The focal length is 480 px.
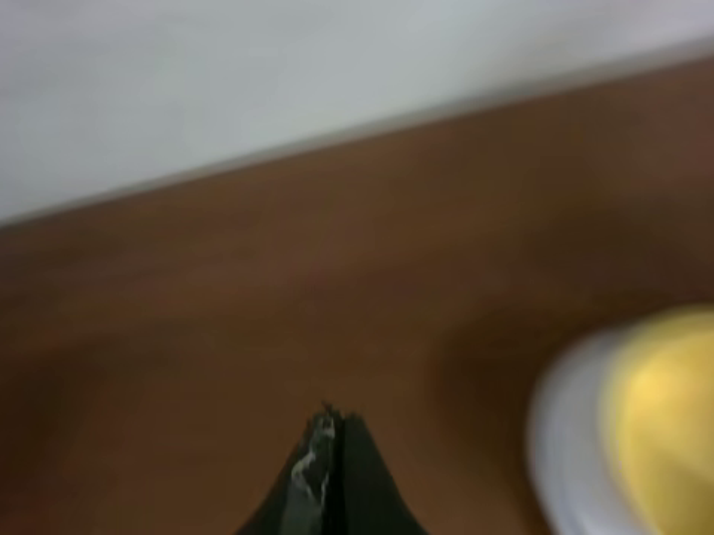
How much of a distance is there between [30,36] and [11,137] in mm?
95

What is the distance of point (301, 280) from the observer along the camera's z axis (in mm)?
373

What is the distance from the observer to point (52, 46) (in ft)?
1.095

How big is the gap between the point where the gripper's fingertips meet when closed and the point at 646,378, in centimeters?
21.4

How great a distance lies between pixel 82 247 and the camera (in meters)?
0.420

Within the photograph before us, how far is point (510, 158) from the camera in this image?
1.359 ft

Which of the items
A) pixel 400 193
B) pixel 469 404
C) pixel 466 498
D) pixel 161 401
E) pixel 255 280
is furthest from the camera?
pixel 400 193

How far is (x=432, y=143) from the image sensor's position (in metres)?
0.434

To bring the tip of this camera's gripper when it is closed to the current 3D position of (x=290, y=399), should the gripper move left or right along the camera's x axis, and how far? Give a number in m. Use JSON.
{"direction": "left", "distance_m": 0.041}

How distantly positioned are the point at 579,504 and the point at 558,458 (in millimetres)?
22

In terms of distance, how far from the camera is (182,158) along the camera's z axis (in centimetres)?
43.5

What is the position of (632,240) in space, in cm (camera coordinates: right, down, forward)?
(20.2, -2.0, 35.6)

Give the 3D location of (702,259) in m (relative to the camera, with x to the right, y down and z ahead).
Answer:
(0.242, -0.006, 0.341)

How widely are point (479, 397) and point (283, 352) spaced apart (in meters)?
0.136

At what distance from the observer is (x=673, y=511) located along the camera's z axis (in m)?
0.226

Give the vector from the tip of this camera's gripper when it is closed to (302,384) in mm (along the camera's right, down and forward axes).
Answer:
(-34, 45, 232)

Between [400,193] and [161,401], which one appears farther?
[400,193]

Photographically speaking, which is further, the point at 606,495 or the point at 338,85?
the point at 338,85

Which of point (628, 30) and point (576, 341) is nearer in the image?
point (576, 341)

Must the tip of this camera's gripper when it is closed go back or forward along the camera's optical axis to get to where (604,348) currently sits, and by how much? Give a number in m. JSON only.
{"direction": "forward", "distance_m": 0.182}

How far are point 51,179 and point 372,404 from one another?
345 millimetres

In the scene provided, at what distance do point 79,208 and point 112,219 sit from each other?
41 mm

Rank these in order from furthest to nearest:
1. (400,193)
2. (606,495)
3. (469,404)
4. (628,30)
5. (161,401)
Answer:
(628,30) > (400,193) > (161,401) > (469,404) > (606,495)

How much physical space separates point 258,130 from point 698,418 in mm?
377

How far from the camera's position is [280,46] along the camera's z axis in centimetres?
37.3

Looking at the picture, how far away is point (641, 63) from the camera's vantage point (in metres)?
0.459

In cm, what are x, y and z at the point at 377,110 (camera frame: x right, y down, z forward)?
(1.8, -14.4, 44.5)
